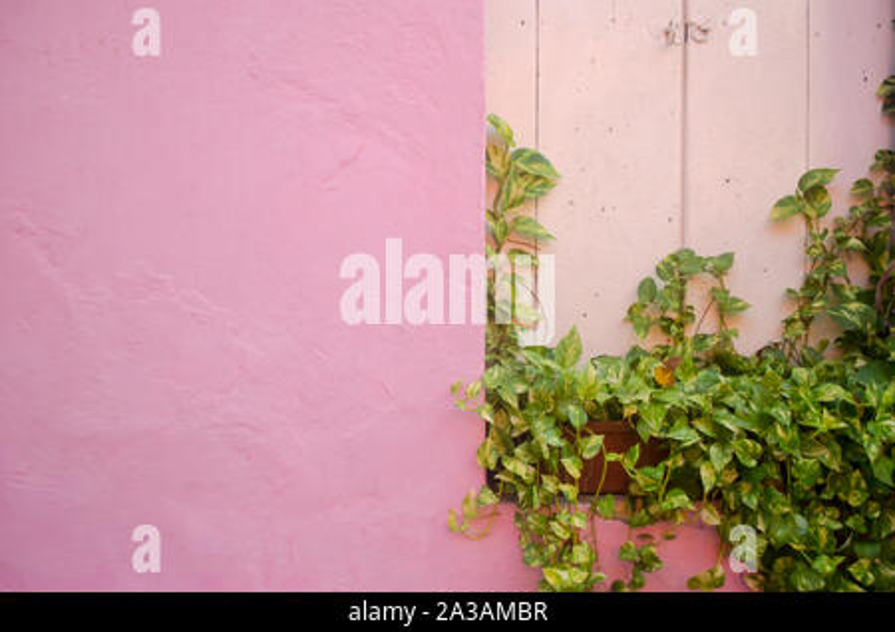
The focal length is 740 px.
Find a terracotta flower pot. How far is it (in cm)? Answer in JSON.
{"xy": [619, 446], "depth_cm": 124.2}
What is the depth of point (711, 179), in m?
1.438
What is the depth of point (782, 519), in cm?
117.6
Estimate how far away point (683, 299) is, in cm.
141.9
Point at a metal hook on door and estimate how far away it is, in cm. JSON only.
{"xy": [687, 32], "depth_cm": 142.5}
